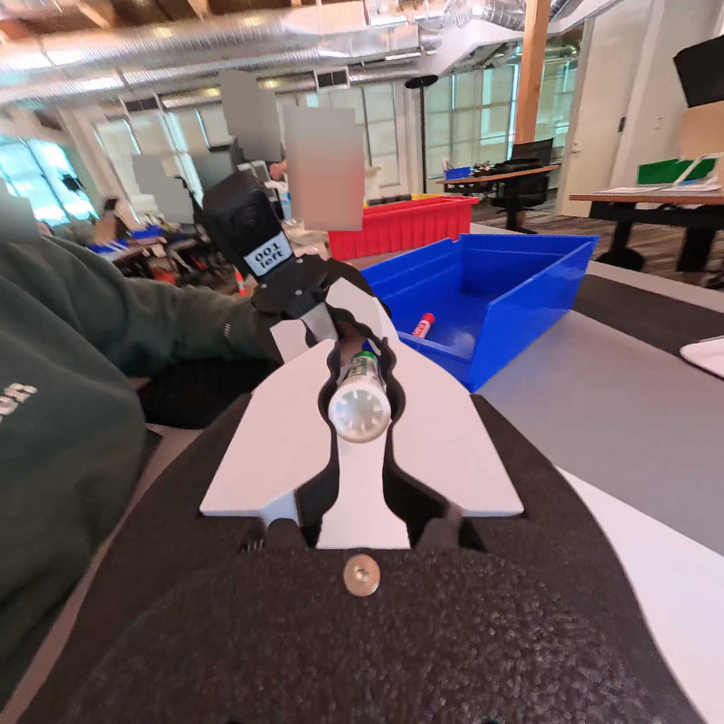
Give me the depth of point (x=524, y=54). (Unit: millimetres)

3401 millimetres.

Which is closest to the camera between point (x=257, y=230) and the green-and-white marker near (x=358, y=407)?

The green-and-white marker near (x=358, y=407).

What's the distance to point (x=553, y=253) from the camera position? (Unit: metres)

0.442 metres.

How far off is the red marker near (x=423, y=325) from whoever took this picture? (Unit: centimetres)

43.2 centimetres.

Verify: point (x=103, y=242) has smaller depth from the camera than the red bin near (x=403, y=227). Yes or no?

No.

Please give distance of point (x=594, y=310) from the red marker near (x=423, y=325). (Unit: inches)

9.9 inches.

